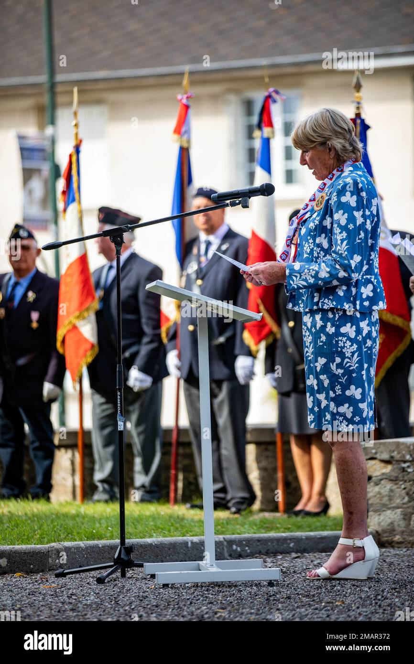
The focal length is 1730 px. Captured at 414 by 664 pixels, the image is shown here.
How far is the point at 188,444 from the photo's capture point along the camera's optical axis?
14148mm

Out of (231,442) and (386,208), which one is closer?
(231,442)

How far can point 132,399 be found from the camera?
13625 millimetres

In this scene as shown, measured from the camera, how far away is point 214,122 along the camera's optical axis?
97.8 feet

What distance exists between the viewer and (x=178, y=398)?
14531 millimetres

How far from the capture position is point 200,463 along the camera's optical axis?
42.4 feet

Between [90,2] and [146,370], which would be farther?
[90,2]

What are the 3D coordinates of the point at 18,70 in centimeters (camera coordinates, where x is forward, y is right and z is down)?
(3159, -345, -479)

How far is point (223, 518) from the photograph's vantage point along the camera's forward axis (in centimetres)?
1154

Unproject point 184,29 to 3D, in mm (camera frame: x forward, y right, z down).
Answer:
(31922, -411, -5599)

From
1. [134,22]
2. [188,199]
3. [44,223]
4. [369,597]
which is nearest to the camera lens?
[369,597]

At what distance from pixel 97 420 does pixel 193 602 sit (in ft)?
22.2

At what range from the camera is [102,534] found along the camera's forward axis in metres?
9.63

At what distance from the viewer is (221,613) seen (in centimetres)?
662

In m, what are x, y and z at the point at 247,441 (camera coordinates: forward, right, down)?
(13.83, 0.32, 0.88)

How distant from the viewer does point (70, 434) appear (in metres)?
14.5

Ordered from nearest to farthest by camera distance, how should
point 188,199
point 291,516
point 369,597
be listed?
point 369,597 → point 291,516 → point 188,199

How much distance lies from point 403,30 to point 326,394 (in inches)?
841

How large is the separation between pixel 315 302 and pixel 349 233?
0.42 meters

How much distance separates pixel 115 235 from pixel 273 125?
5.73m

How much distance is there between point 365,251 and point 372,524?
2795 mm

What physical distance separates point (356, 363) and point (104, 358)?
6100 millimetres

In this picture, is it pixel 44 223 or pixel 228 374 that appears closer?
pixel 228 374
